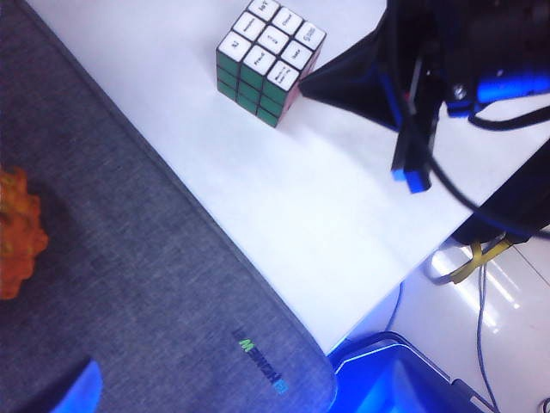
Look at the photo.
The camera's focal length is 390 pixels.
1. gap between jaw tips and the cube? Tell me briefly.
Right now, the cube is 8.9 inches from the gripper tips.
